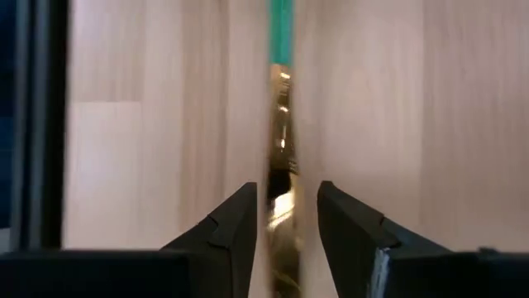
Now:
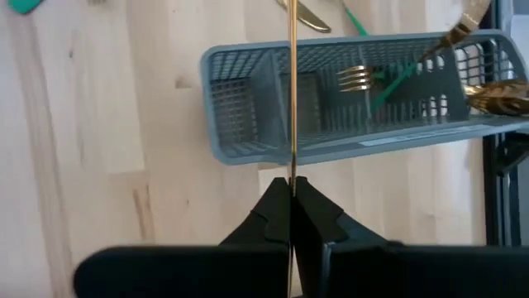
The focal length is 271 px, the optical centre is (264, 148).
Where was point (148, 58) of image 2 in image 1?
out of view
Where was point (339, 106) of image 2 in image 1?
out of view
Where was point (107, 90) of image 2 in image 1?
[356, 71]
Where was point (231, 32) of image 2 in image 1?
out of view
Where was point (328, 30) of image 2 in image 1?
out of view
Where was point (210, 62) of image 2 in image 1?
out of view
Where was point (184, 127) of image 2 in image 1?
out of view
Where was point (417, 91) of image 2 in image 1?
out of view
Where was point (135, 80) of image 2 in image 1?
[429, 48]
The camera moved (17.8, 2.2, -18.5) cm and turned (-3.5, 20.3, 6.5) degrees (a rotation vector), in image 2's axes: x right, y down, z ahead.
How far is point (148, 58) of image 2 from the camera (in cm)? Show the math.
Match in image 1: out of view, so can't triangulate
Depth by eye ≈ 32.5 cm
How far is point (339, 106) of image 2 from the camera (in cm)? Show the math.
Match in image 1: out of view, so can't triangulate
Depth by eye ≈ 30.9 cm
